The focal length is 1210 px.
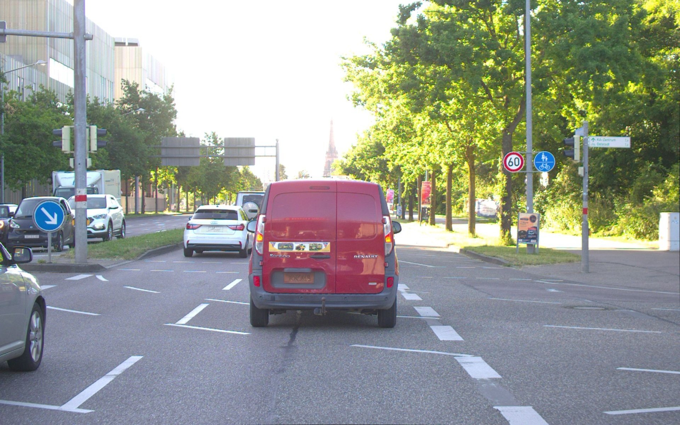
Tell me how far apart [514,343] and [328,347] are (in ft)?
6.81

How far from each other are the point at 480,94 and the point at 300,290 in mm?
27818

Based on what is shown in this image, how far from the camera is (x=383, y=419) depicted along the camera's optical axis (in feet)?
27.1

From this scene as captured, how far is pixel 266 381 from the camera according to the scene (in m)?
10.1

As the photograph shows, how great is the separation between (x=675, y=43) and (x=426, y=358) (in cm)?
4918

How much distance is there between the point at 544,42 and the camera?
39.8 m

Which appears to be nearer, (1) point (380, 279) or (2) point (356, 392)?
(2) point (356, 392)

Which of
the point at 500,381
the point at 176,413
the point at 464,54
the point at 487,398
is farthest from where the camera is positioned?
the point at 464,54

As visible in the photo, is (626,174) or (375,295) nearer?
(375,295)

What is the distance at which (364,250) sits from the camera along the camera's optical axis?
13.5 meters

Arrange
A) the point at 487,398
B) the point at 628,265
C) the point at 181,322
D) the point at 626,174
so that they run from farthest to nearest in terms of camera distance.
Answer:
the point at 626,174 > the point at 628,265 > the point at 181,322 > the point at 487,398

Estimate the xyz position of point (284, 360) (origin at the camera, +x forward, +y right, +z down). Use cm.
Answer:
(1147, -51, 143)

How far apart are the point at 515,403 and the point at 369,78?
50038 millimetres

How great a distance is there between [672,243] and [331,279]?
83.5ft

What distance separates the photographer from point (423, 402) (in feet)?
29.6

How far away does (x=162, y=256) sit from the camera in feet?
101

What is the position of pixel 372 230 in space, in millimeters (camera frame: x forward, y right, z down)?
(13518, 383, 250)

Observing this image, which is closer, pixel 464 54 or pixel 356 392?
pixel 356 392

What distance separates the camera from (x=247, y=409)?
342 inches

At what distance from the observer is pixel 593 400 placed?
9.07 m

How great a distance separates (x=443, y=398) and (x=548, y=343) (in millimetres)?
4027

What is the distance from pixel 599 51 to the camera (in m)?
35.0

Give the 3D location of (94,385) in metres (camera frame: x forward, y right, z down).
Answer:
(9.76, -1.95, 1.41)
